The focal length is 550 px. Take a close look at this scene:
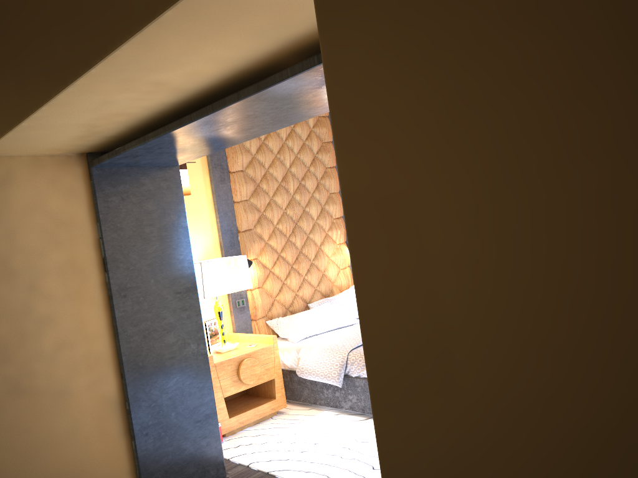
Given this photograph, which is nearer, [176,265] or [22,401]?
[22,401]

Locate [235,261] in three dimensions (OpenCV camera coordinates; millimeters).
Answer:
(-709, 90, 4708)

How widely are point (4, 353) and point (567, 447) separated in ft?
9.45

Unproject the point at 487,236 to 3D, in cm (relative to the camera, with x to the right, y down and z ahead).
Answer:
(27, -2, 90)

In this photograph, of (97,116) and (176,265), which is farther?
(176,265)

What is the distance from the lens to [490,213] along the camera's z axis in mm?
891

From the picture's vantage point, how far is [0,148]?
2803 millimetres

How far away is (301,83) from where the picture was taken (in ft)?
6.76

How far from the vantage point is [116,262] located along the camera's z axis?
330 centimetres

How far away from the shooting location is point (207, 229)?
5.21m

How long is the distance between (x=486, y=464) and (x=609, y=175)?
0.52m

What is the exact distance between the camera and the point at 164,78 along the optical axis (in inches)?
80.9

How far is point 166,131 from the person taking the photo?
2587 mm

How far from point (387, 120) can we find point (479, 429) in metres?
0.57

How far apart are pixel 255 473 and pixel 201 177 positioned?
8.98ft

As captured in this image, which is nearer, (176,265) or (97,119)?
(97,119)

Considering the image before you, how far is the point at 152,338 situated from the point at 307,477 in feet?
4.32

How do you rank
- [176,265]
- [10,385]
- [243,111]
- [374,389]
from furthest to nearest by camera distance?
[176,265], [10,385], [243,111], [374,389]

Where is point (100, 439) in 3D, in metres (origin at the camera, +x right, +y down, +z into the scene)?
(-1.26, 1.10, 3.20)

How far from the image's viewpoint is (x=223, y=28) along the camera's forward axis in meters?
1.66

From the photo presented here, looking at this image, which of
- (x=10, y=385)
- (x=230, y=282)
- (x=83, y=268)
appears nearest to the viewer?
(x=10, y=385)

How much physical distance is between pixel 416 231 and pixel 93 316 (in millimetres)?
2709

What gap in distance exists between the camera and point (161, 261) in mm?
3500
